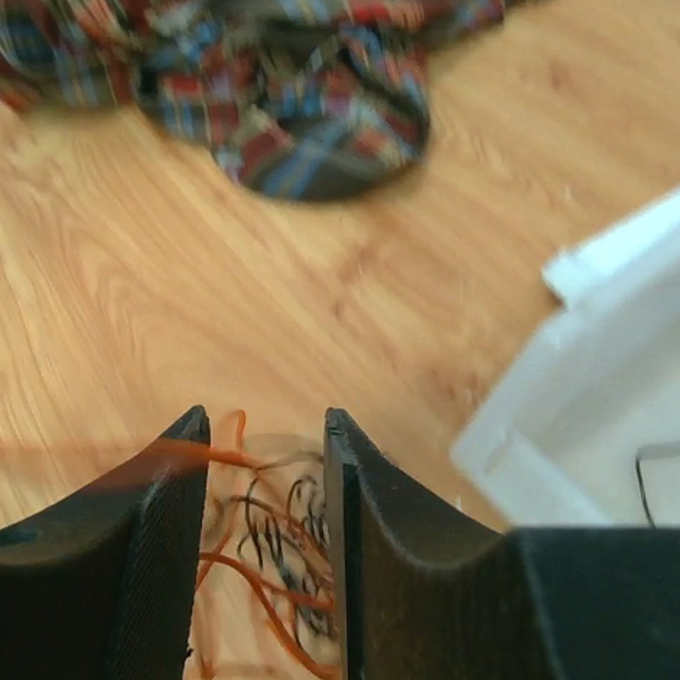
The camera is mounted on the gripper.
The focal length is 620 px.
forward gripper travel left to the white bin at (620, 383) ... 80 millimeters
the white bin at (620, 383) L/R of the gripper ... right
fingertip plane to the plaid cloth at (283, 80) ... 283 millimeters
